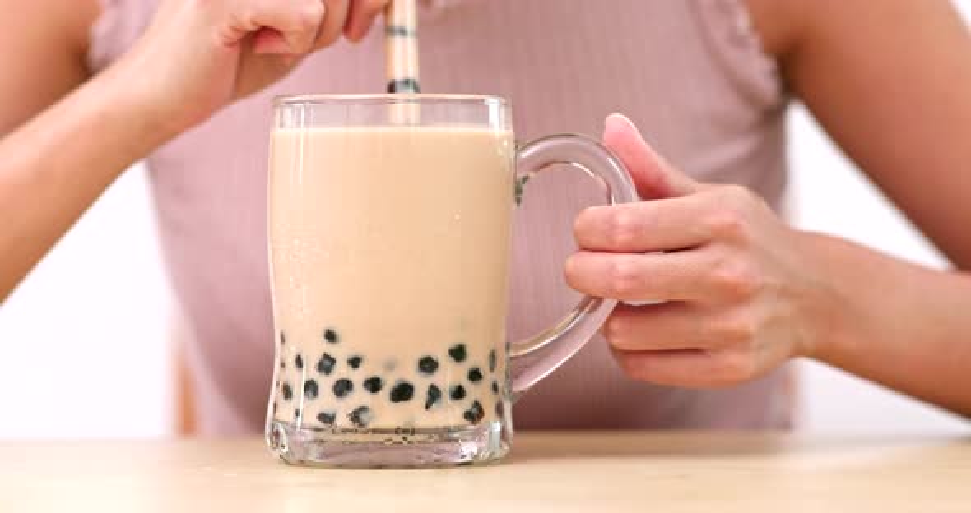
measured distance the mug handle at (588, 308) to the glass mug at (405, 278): 9 cm
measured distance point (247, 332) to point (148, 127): 22 cm
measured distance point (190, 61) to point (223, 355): 30 cm
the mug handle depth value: 96 cm
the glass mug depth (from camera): 91 cm
